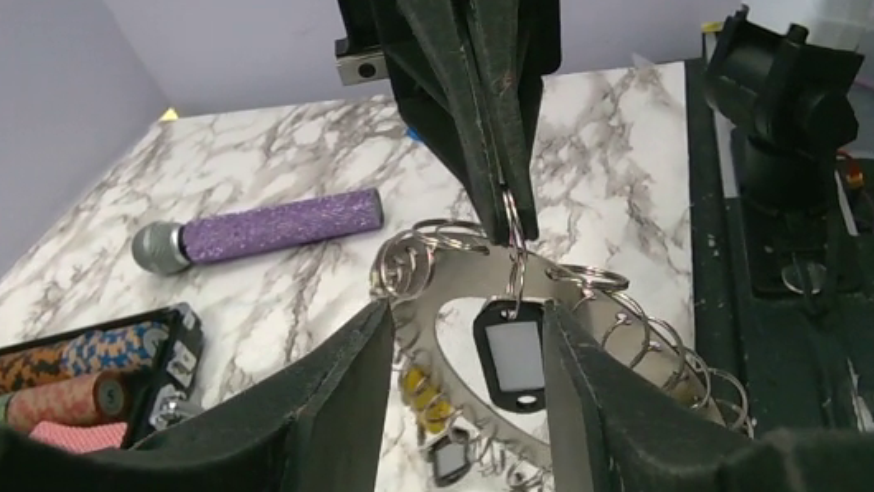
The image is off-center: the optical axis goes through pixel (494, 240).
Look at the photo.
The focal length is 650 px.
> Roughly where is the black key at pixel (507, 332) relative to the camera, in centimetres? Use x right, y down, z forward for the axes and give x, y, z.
(0.4, 2.6, 18.6)
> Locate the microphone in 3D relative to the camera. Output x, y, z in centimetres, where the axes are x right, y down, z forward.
(-30.3, 0.7, 59.2)
